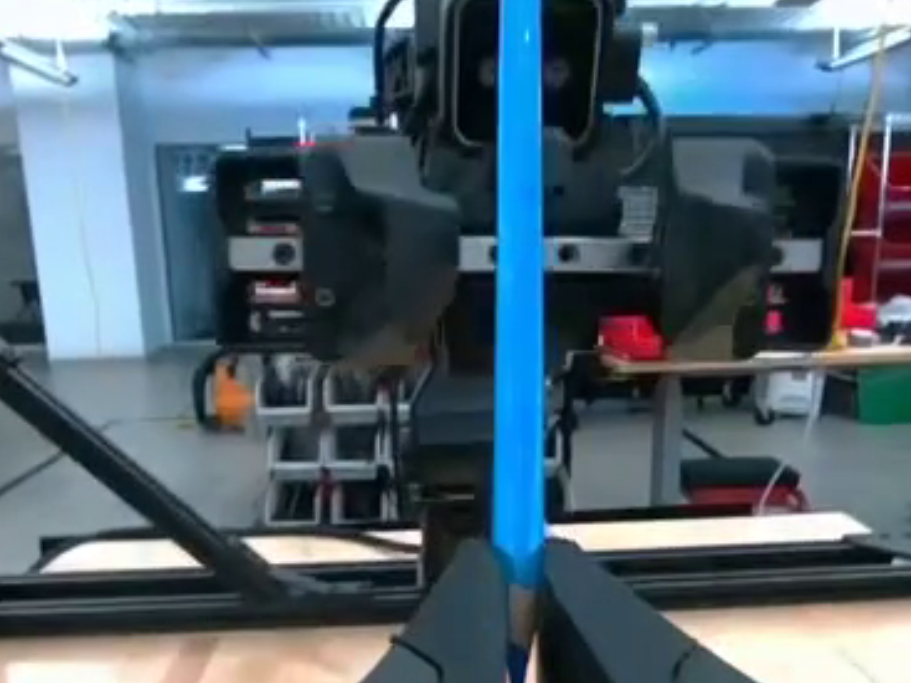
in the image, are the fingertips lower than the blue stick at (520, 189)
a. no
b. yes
b
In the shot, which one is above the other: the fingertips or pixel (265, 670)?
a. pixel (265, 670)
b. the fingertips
b
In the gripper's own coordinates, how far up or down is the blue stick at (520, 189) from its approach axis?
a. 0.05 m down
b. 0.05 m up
b
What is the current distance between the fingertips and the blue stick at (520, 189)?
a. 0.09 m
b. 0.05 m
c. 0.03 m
b
